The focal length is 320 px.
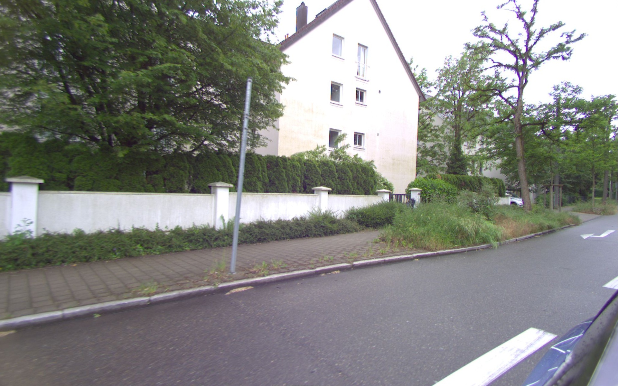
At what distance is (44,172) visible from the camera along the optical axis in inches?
251

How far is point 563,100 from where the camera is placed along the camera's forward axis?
15.0 meters

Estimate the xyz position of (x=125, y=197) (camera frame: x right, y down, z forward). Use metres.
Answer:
(-3.95, 0.17, 7.02)

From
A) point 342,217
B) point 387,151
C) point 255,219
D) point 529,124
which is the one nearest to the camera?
point 255,219

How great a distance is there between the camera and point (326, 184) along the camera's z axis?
38.9 ft

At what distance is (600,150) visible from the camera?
2958cm

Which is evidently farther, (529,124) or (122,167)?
(529,124)

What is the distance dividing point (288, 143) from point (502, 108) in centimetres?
1133

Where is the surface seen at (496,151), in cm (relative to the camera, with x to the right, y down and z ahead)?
(1074, -204, 1787)

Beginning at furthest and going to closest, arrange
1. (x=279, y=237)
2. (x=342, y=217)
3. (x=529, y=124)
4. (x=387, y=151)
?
1. (x=387, y=151)
2. (x=529, y=124)
3. (x=342, y=217)
4. (x=279, y=237)

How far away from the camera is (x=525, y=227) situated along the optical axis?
10.7 m

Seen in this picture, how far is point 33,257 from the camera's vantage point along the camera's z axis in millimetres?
5351

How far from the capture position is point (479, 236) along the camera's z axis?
8.99m

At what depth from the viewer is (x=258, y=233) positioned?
837cm

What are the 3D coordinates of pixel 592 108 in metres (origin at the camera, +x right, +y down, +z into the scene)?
(12.22, -3.30, 13.59)

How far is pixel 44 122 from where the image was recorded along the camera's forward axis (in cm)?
610

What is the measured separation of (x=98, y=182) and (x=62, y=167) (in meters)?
0.70

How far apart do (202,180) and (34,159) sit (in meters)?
3.45

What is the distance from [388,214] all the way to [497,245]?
397 centimetres

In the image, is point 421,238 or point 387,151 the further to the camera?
point 387,151

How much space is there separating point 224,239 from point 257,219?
1.64 meters

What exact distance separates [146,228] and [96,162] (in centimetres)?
176

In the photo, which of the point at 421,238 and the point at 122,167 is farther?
the point at 421,238
